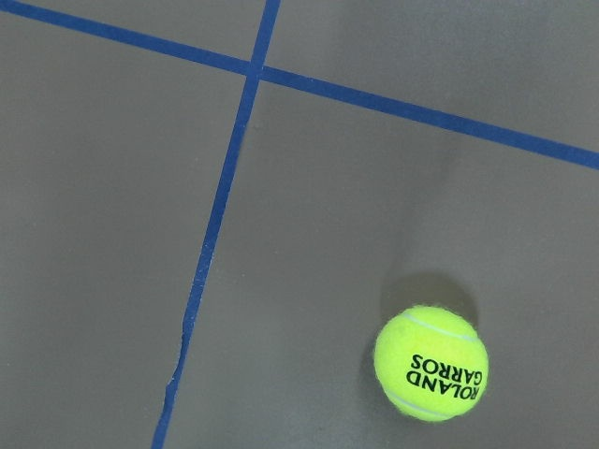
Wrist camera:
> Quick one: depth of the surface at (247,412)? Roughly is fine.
307 mm.
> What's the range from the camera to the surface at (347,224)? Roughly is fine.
278 mm.
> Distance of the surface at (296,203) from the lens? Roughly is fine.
280 mm.
